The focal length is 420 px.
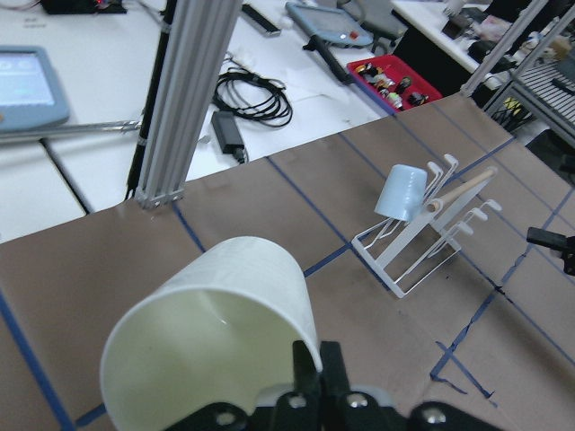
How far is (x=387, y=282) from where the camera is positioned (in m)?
0.69

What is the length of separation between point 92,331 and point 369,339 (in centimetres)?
37.2

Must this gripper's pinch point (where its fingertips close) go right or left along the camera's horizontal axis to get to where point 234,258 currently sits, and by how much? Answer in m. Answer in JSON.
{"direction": "left", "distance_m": 0.035}

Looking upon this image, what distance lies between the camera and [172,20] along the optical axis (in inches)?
16.86

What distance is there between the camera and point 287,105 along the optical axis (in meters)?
0.99

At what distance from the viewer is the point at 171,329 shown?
0.615ft

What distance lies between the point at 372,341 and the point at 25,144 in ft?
2.03

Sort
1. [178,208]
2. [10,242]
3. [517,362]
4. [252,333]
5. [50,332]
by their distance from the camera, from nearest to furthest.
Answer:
[252,333]
[50,332]
[10,242]
[178,208]
[517,362]

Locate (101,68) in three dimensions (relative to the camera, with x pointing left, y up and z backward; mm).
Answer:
(374, 295, -825)

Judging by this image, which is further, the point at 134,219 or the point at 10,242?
the point at 134,219

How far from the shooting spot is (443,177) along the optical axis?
2.433 feet

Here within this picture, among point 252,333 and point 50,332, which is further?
point 50,332

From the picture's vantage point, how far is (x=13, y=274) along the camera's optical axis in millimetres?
472

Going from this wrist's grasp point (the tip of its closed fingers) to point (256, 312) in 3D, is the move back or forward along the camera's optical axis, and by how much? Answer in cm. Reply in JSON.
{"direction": "forward", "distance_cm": 5.0}

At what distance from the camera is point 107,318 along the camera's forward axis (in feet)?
1.59

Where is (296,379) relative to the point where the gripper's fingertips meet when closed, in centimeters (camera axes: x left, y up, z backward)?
(1.1, 0.7, 3.1)

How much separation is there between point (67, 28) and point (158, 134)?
0.49 metres

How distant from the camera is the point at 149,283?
53.0 centimetres

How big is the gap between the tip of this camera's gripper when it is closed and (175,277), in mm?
66

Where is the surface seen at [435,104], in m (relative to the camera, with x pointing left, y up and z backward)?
(-0.402, 0.312, -1.152)

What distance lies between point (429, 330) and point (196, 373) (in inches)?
22.23

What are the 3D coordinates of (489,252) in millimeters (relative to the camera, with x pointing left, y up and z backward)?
(-410, -73, -856)

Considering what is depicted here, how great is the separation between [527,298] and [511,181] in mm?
374

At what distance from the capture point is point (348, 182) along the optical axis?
80.6 cm

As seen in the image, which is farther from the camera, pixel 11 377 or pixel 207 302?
pixel 11 377

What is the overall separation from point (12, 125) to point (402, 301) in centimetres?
67.8

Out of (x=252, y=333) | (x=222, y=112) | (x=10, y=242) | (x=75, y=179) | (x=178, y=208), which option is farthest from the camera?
(x=222, y=112)
